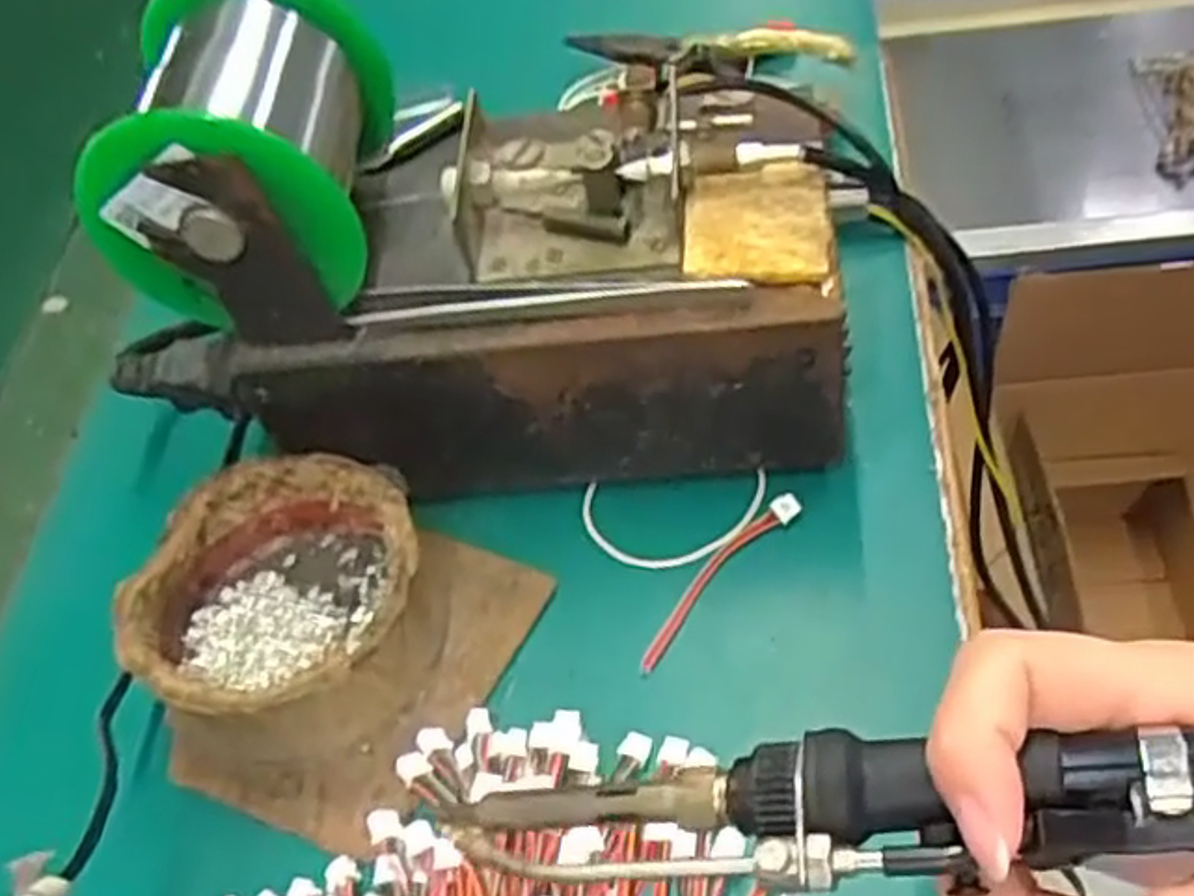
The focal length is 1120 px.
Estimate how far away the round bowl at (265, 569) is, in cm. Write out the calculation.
Edge pixels: (120, 586), (412, 584)
Actual span ≈ 8.6 cm
Span in pixels = sqrt((412 - 120)^2 + (586 - 584)^2) = 292 px
Distance = focal length * actual span / span in pixels = 1120 * 8.6 / 292 = 33.0 cm
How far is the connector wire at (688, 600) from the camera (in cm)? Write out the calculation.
Edge pixels: (797, 499), (640, 665)
Actual span ≈ 7.1 cm
Span in pixels = sqrt((797 - 640)^2 + (665 - 499)^2) = 228 px
Distance = focal length * actual span / span in pixels = 1120 * 7.1 / 228 = 34.9 cm
